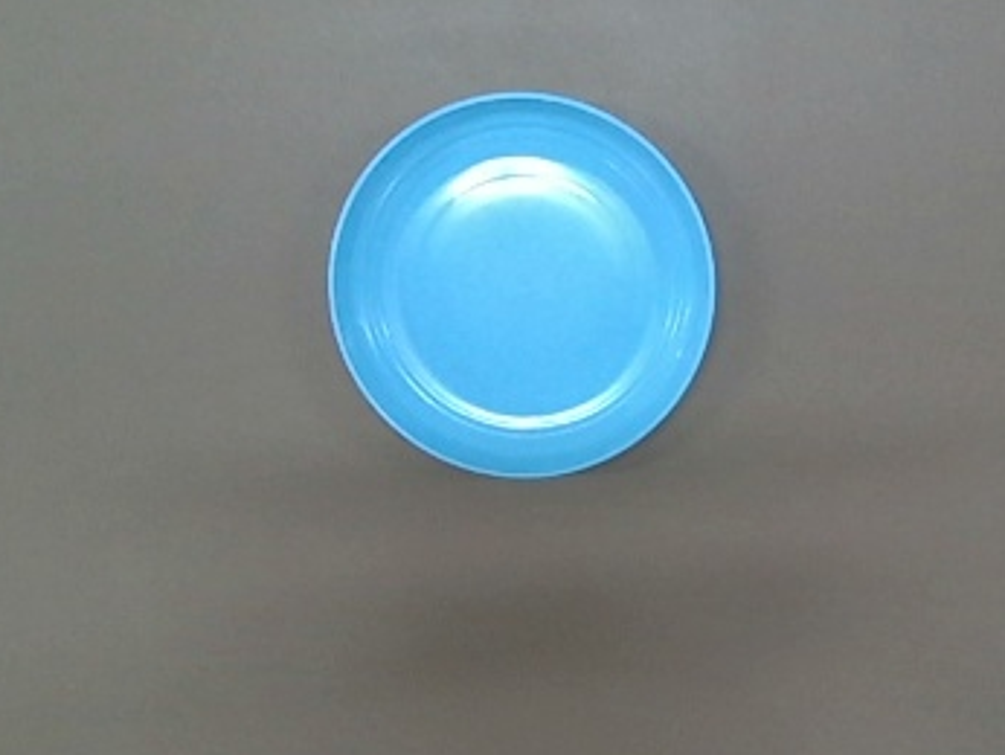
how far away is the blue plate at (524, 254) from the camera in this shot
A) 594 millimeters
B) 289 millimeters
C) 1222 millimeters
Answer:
A
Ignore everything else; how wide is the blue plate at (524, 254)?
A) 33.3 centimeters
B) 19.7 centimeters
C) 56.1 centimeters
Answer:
B
